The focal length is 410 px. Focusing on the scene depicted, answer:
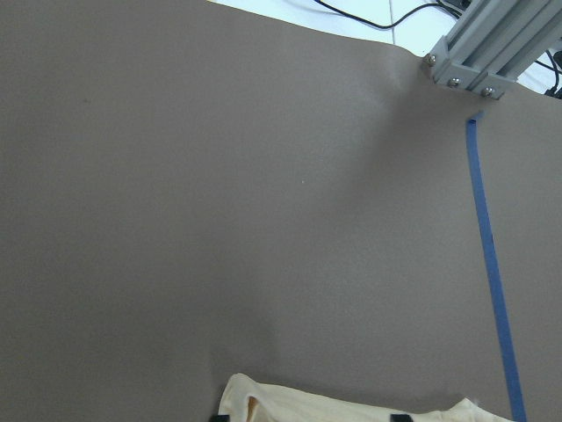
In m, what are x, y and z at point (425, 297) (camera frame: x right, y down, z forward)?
(0.089, 0.052, 0.252)

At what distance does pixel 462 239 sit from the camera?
27.9 cm

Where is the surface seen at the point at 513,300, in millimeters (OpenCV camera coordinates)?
(153, 57, 269)

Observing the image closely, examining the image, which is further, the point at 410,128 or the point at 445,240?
the point at 410,128

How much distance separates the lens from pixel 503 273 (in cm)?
27.6

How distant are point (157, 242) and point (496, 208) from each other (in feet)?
0.783

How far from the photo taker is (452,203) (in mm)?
290

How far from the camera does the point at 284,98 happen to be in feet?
0.949

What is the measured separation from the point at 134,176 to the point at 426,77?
0.244 metres

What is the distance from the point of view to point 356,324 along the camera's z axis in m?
0.232

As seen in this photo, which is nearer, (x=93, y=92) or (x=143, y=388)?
(x=143, y=388)

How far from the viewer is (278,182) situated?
10.18 inches

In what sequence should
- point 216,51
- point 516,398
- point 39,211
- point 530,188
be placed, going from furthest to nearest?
point 530,188 > point 216,51 > point 516,398 > point 39,211

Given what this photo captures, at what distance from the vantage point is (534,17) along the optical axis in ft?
0.897

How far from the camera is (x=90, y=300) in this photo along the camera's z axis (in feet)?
0.658

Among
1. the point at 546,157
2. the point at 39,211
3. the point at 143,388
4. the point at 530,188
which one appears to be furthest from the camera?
the point at 546,157

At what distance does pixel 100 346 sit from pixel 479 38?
31.1 cm

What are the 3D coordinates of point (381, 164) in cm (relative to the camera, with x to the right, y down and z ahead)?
(7.0, -3.4, 28.8)

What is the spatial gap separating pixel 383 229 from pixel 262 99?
0.395 feet

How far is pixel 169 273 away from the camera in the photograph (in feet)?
0.710

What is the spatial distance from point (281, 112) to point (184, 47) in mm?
81

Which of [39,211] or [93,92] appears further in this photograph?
[93,92]

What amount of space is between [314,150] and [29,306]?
18.6 centimetres
